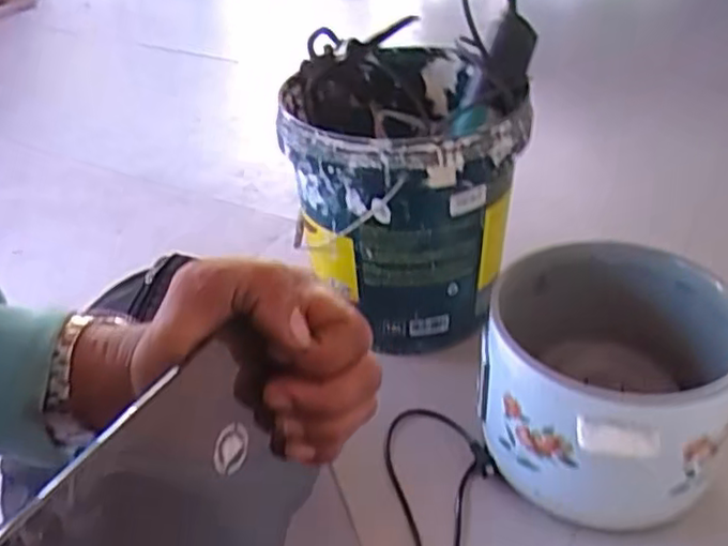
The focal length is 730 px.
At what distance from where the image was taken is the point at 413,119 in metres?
0.959

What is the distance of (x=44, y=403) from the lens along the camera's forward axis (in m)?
0.309

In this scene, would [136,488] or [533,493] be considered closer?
[136,488]

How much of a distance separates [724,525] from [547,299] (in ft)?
1.010

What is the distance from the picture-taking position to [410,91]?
99.4 cm

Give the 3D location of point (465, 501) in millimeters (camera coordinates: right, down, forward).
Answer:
(107, 242, 770)

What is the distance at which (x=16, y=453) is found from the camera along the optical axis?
33.7 cm

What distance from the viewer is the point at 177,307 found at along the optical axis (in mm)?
291

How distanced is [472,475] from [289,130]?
429mm

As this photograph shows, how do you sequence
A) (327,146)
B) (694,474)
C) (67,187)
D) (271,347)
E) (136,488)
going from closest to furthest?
(271,347) < (136,488) < (694,474) < (327,146) < (67,187)

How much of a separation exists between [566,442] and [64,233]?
3.291 feet

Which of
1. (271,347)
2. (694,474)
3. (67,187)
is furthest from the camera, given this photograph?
(67,187)

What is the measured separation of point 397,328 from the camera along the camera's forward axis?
3.044 feet

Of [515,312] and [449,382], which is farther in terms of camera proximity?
[449,382]

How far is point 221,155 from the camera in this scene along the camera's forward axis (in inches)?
57.12

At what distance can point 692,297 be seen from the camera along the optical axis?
73.3 cm

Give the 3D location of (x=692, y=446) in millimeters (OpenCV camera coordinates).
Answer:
(296, 157, 656)

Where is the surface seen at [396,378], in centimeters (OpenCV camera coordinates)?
(4.3, 13.8, 95.6)

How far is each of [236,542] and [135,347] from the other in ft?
1.862

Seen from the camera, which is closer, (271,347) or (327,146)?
(271,347)

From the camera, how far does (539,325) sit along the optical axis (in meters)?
0.820

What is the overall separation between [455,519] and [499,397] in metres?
0.143

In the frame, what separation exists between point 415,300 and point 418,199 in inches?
6.23
